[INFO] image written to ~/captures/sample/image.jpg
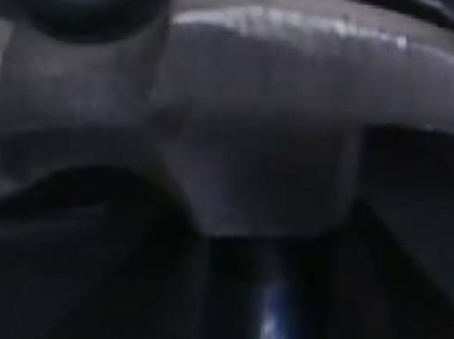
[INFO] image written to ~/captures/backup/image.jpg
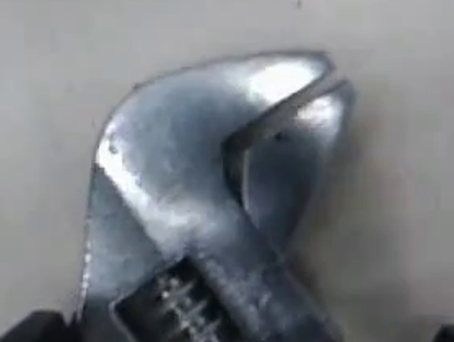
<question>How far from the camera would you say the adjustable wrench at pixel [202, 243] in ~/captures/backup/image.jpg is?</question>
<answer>about 11.4 centimeters</answer>
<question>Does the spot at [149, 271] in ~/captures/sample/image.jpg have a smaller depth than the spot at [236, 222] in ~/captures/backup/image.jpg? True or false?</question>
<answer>true</answer>
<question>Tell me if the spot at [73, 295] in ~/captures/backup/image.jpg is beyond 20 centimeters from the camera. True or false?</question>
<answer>false</answer>
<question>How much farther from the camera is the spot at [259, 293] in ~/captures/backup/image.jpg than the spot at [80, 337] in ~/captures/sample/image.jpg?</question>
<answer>3.5 centimeters</answer>
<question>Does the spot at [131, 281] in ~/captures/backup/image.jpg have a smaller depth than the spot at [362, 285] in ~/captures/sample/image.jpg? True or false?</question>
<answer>false</answer>
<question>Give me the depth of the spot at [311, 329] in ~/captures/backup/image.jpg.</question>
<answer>about 11.4 centimeters</answer>
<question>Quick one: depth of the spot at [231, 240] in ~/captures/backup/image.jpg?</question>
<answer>about 11.4 centimeters</answer>
